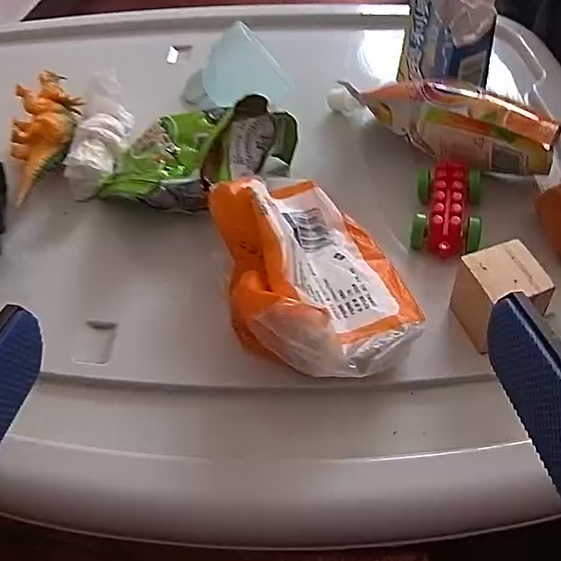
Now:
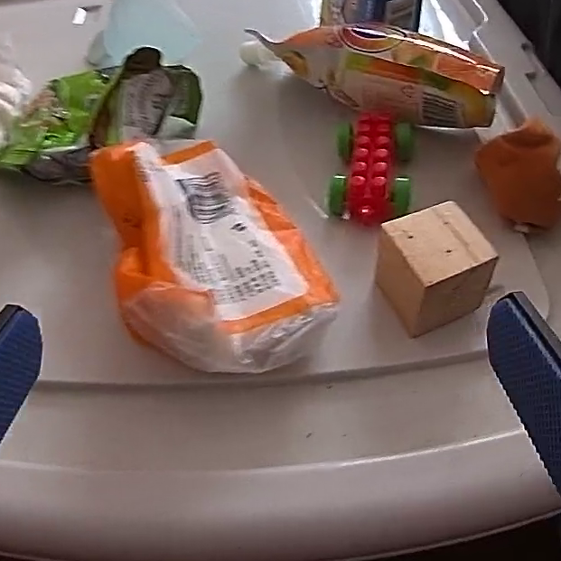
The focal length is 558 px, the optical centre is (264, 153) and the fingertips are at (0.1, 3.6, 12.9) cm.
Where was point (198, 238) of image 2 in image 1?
[305, 264]
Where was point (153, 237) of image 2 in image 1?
[275, 261]
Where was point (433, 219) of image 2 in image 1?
[502, 254]
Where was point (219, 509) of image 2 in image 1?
[318, 492]
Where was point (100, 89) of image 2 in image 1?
[209, 129]
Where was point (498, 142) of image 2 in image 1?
[556, 190]
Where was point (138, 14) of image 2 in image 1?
[237, 59]
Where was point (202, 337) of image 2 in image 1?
[319, 345]
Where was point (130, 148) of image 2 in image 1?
[245, 184]
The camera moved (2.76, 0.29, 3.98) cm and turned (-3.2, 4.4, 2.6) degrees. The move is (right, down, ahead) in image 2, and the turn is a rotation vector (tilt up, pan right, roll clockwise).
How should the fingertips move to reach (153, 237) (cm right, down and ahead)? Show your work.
Match in image 1: (275, 261)
Lens distortion: small
With the camera's turn undone = (275, 261) rotated by (3.2, -4.4, -2.6) degrees = (236, 229)
Shift in x = 236 - 153 = 83 px
Pixels from centre = 236 - 264 = -28 px
Depth = (focal length * move right - pixels from centre * move ahead) / shift = (558 * 2.76 - (-28) * 3.98) / 83 = (1540.08 - (-111.44)) / 83 = 1651.52 / 83 = 19.9 cm
Right of the camera = (x - centre x) * depth / focal length = (153 - 264) * 19.9 / 558 = -4.0 cm
Down from the camera = (y - centre y) * depth / focal length = (237 - 153) * 19.9 / 558 = 3.0 cm
Offset = (right, down, depth) - fingertips = (-4.0, 3.0, 19.9) - (0.1, 3.6, 12.9) = (-4.1, -0.6, 7.0) cm
Would closing now pinch that exact spot? no
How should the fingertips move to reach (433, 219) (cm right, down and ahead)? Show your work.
Match in image 1: (502, 254)
Lens distortion: too large to triangulate
Depth by eye: about 21.3 cm
Right of the camera: about 6.7 cm
Down from the camera: about 2.6 cm
Offset = (right, down, depth) - fingertips = (6.7, 2.6, 21.3) - (0.1, 3.6, 12.9) = (6.6, -1.0, 8.4) cm
Would closing now pinch that exact spot? no
